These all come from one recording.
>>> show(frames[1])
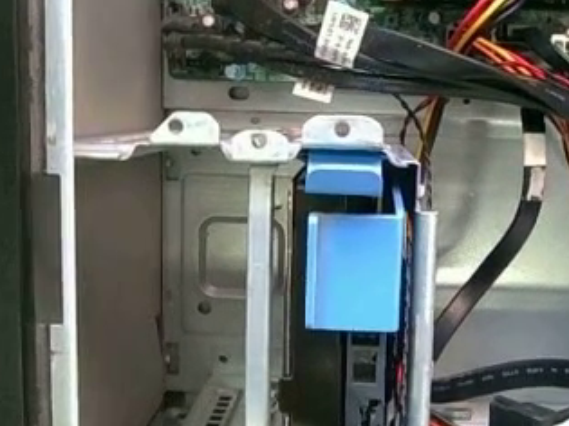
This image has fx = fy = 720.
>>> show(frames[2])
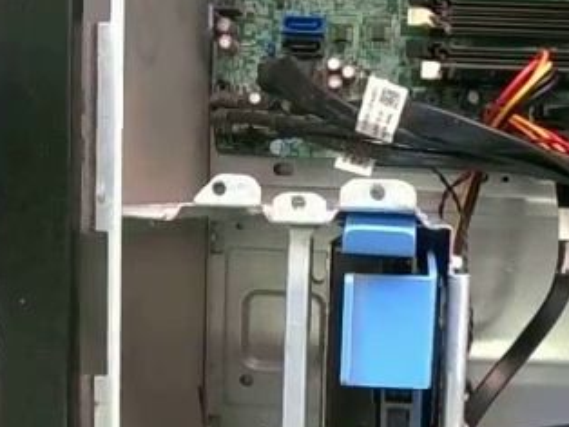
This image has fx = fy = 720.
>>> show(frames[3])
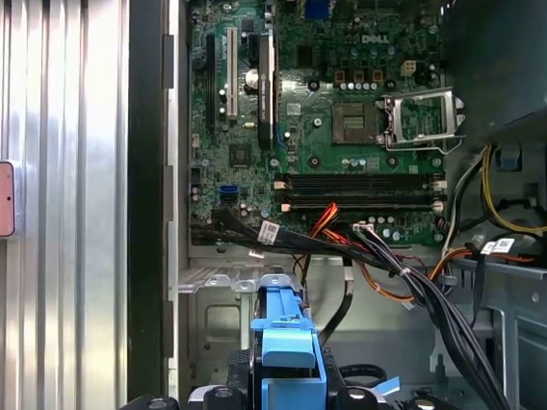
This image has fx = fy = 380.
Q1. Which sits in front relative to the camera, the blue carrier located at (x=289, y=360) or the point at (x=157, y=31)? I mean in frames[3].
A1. blue carrier located at (x=289, y=360)

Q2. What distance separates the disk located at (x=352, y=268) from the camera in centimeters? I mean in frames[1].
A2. 15.8

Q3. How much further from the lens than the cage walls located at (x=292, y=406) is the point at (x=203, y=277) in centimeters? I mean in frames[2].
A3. 15.2

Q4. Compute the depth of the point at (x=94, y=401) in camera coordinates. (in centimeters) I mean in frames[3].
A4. 36.6

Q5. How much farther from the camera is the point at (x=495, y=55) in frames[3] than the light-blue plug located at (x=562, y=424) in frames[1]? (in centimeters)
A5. 16.5

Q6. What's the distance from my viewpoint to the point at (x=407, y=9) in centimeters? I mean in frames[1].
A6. 28.0

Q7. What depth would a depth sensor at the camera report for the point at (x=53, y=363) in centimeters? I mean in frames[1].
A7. 15.7

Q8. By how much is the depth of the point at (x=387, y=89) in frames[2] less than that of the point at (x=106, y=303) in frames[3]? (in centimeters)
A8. 15.0

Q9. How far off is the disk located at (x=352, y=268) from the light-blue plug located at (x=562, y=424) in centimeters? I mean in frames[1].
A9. 5.4

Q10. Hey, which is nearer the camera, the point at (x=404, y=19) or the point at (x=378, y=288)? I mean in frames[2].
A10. point at (x=378, y=288)

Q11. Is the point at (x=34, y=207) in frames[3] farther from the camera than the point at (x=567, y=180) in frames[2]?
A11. Yep.

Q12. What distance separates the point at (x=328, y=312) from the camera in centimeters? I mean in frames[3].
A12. 38.1

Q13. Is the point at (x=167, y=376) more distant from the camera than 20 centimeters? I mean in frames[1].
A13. Yep.

